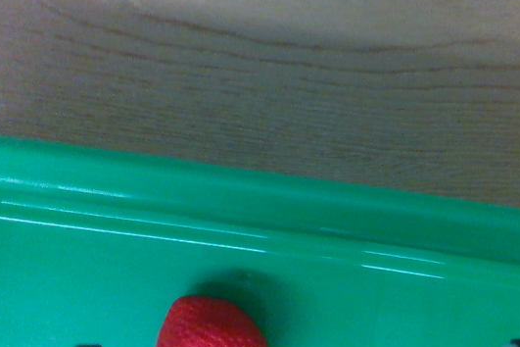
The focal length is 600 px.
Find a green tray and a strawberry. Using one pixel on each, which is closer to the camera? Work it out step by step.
Green tray: at (405, 226), depth ≈ 14.4 cm
Strawberry: at (211, 334), depth ≈ 23.2 cm
Compare the depths: 14.4 < 23.2
Closer to the camera: green tray
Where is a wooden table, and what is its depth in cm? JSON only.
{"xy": [307, 46], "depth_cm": 27.8}
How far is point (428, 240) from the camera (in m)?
0.144
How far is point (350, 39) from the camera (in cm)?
27.8
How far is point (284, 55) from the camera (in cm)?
27.8
